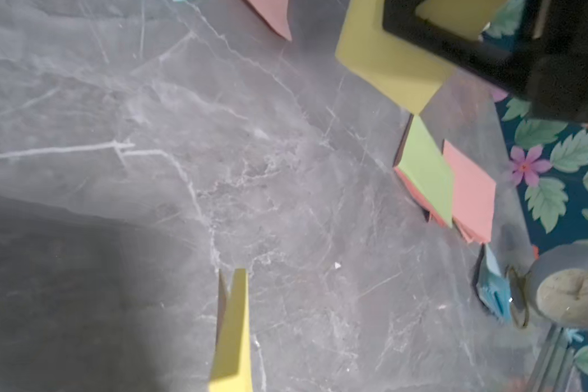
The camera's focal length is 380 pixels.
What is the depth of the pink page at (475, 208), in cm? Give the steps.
Actual size ≈ 8.9 cm
Opposite edges: (467, 157), (481, 242)
Size in the image = √((481 − 467)² + (242 − 157)²) = 86 px
Distance from the camera = focal length × actual size ÷ size in the image = 380 × 8.9 ÷ 86 = 39.3 cm
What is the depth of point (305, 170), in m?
0.235
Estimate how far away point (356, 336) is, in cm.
24.1
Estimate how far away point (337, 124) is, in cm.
26.6
